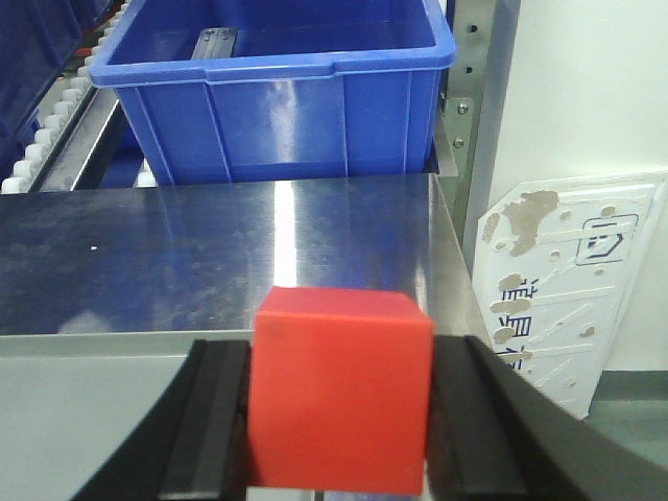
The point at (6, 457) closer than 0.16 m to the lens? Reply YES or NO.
NO
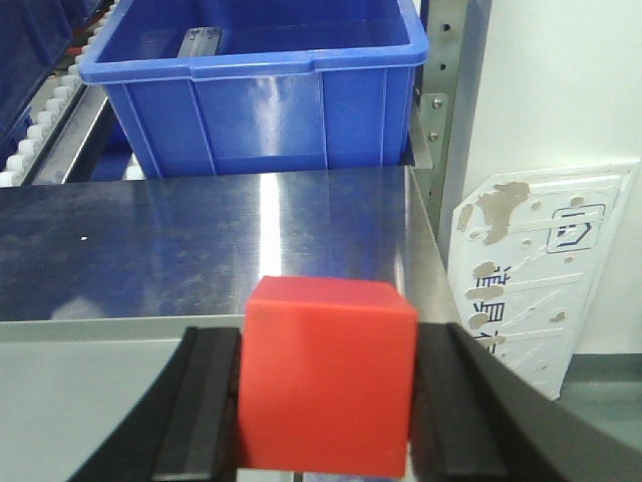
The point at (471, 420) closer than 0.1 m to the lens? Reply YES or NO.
YES
